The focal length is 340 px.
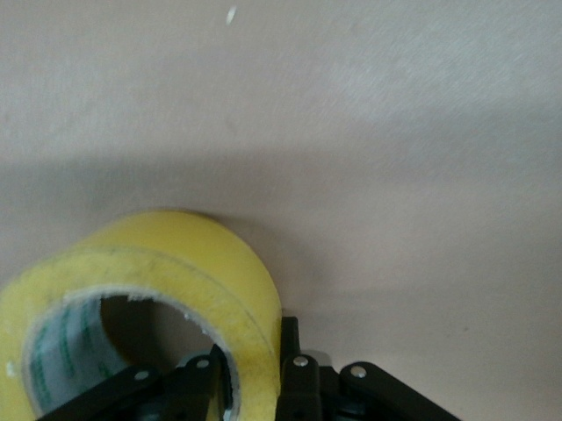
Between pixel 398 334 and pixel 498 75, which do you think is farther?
pixel 398 334

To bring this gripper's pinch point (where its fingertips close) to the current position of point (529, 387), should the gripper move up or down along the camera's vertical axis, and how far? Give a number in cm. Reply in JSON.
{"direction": "down", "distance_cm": 2.8}

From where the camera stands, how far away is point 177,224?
13.6 cm

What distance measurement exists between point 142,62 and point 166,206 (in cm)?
6.1

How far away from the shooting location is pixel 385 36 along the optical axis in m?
0.134

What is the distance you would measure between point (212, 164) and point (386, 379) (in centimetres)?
10.5

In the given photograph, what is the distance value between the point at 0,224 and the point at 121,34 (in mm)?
105

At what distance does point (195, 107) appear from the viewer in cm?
14.3

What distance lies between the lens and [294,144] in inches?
5.70

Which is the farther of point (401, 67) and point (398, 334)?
point (398, 334)

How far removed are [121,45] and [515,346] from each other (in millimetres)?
224

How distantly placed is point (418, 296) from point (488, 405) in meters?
0.073

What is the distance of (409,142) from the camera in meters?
0.143

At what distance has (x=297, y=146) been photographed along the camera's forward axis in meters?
0.145

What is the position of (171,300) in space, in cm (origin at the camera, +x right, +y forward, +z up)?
(-3.6, 11.0, -2.9)

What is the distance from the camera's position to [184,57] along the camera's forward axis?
138 millimetres

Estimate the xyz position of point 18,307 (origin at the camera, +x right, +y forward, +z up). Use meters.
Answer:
(-0.087, 0.111, -0.031)

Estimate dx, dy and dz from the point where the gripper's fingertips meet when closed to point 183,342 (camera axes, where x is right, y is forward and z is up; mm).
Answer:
(-38, 5, -5)

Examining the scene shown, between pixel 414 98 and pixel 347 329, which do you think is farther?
pixel 347 329

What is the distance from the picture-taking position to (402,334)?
16.4 centimetres

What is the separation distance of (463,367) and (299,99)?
151mm

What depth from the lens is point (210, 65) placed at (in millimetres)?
138

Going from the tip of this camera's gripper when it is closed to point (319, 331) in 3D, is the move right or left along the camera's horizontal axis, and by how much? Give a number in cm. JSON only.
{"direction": "right", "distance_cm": 2.8}

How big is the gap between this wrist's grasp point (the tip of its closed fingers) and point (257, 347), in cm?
4.9

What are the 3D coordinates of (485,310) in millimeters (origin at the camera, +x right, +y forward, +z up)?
(96, 159, -47)
